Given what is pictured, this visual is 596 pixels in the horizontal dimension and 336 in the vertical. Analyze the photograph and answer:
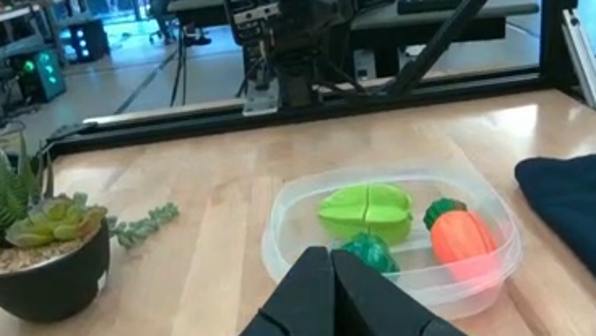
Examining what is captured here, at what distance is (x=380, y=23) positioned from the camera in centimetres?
108.1

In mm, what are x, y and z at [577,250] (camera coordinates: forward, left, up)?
(385, -204, -61)

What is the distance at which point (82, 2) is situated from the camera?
15.716 feet

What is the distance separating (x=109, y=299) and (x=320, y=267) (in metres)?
0.366

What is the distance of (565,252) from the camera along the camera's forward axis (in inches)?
15.48

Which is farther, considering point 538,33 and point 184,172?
point 538,33

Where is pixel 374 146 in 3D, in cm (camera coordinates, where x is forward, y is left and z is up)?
(63.8, -9.1, 2.5)

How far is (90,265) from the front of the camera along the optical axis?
0.394m

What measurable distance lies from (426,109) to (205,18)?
67.7 cm

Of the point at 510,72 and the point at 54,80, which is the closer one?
the point at 510,72

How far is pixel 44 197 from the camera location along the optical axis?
422 mm

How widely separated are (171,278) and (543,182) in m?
0.335

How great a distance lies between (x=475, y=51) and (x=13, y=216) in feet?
2.695

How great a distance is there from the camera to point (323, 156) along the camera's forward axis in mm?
633

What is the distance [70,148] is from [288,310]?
77.6cm

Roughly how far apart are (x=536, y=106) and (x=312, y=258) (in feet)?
2.223

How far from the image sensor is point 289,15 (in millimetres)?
557

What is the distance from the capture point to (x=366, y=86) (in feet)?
2.713

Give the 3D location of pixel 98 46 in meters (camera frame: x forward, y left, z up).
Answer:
(4.919, 1.878, 1.141)

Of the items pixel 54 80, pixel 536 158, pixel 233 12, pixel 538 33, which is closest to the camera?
pixel 536 158

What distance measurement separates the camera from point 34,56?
4.472 meters

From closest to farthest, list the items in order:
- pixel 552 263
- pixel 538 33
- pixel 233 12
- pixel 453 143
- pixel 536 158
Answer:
pixel 552 263 < pixel 536 158 < pixel 233 12 < pixel 453 143 < pixel 538 33

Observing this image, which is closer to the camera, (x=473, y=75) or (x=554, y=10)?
(x=554, y=10)
